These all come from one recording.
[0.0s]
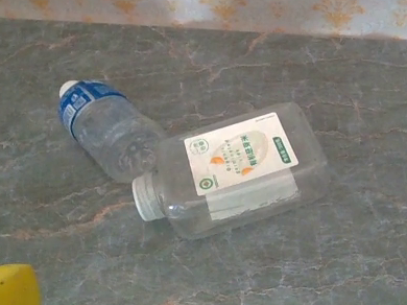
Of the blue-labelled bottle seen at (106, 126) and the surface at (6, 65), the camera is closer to the blue-labelled bottle seen at (106, 126).
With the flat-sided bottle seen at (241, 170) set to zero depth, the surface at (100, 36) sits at 8.9 inches.
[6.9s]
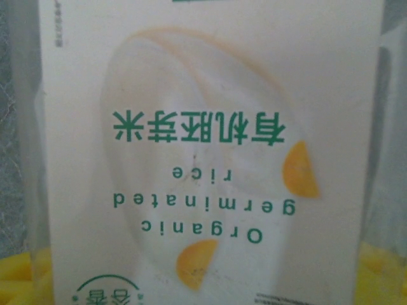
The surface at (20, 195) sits 4.9 inches from the camera.
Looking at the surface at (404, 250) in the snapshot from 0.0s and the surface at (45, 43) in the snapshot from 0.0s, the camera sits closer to the surface at (404, 250) in the snapshot from 0.0s.
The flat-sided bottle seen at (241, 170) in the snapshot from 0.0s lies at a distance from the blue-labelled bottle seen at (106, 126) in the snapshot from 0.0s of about 5.0 inches.
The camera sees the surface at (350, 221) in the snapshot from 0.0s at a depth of 13.7 inches.
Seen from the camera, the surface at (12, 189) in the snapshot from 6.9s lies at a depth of 4.9 inches.
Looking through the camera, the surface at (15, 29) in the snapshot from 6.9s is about 4.6 inches away.
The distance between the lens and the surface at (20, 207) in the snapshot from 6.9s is 4.9 inches.
